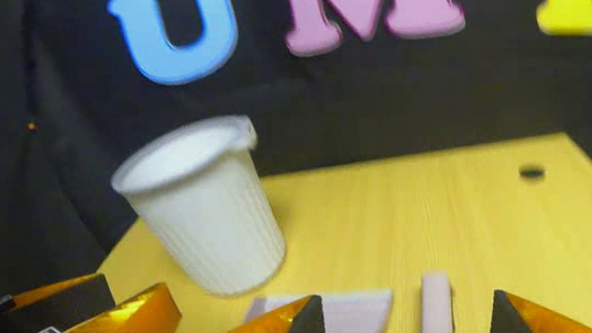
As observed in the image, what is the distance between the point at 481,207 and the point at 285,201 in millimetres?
282

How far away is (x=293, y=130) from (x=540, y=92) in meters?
0.371

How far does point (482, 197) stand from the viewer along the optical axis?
0.384 meters

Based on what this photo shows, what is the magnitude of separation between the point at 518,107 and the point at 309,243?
1.185 ft

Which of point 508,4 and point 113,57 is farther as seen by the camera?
point 113,57

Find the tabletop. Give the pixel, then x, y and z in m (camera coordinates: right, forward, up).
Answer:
(571,251), at (0.268, 0.263, -0.100)

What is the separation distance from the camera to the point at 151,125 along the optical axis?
1.946 feet

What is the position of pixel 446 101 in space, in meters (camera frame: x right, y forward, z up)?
(0.204, 0.448, 0.104)

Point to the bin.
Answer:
(200, 207)

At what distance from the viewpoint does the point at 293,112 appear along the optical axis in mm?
513

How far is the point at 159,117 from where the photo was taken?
22.63 inches

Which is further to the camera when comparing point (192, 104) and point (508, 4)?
point (192, 104)

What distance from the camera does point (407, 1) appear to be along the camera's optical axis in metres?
0.380

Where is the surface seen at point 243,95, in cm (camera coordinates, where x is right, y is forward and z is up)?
(-8.1, 51.1, 11.8)

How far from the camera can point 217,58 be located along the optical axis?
48.6cm

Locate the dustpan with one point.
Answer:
(351, 322)

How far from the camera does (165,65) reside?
1.672 feet

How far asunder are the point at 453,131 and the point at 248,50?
32.6cm

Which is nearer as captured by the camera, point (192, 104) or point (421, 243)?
point (421, 243)

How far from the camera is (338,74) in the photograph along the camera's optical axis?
462mm
